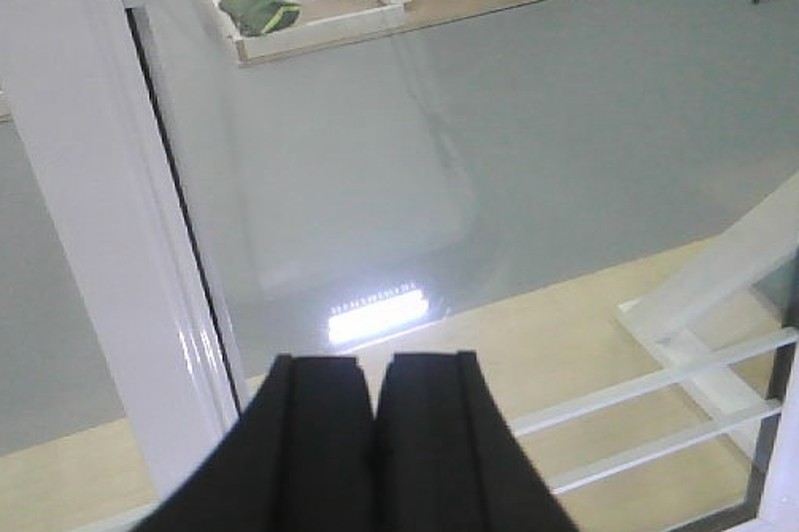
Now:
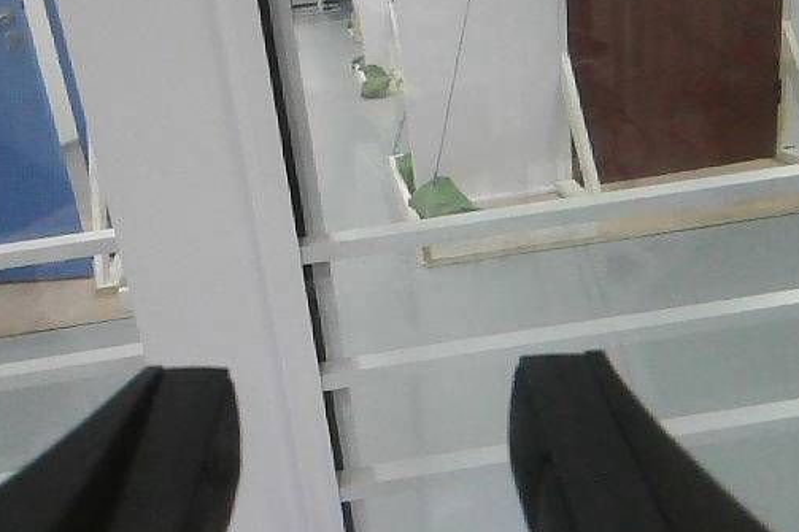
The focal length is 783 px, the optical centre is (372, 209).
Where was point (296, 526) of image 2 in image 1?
[93, 32]
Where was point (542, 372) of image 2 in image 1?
on the gripper
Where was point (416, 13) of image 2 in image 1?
out of view
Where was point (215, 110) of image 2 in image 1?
out of view
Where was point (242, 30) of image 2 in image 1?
out of view
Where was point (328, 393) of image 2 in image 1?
out of view
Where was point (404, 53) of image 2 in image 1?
out of view
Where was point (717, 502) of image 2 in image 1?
on the gripper
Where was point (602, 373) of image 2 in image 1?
on the gripper
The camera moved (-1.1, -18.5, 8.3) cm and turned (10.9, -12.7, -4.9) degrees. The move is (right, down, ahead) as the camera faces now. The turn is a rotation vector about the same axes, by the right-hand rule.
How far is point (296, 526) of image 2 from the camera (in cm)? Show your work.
In image 1: (93, 32)
Lens distortion: small
Without the rotation = (93, 32) rotated by (-10.9, 12.7, 4.9) degrees = (290, 175)
Parallax in y = 175 − 526 = -351 px
Pixels from centre = 175 − 209 = -34 px
Depth = (focal length × move down − pixels from centre × move ahead) ÷ parallax = (783 × (-18.5) − (-34) × 8.3) ÷ (-351) = (-14485.5 − (-282.2)) ÷ (-351) = -14203.3 ÷ (-351) = 40.5 cm
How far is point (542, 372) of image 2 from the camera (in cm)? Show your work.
In image 1: it moves with the camera, so can't triangulate
Estimated depth ≈ 10.4 cm
